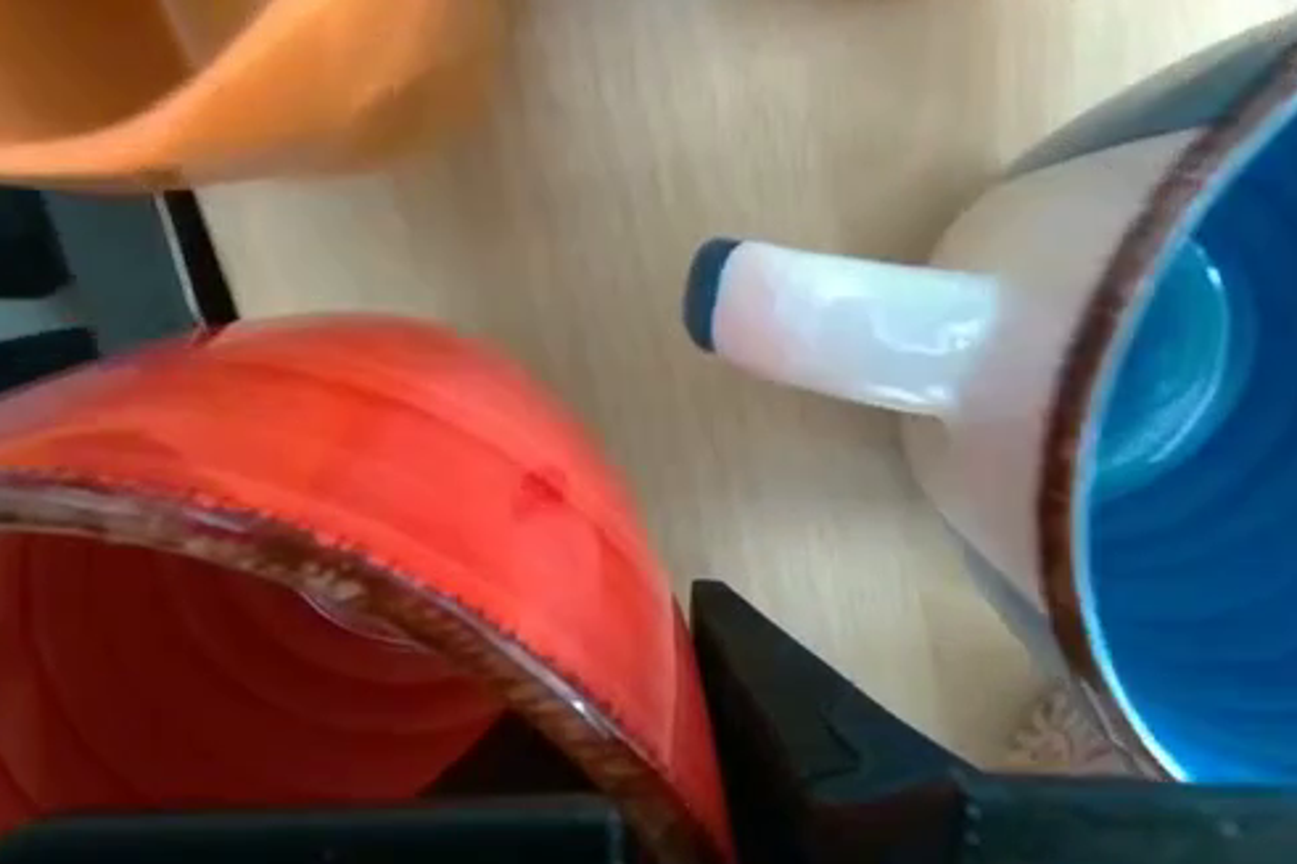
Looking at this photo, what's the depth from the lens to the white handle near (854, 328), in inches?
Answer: About 3.8 in.
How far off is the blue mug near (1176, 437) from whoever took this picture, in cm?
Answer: It's roughly 16.0 cm from the lens.
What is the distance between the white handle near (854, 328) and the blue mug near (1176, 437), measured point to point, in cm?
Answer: 10.3 cm or so.
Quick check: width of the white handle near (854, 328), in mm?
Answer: Just about 15 mm.
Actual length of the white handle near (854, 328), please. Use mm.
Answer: About 35 mm, I think.
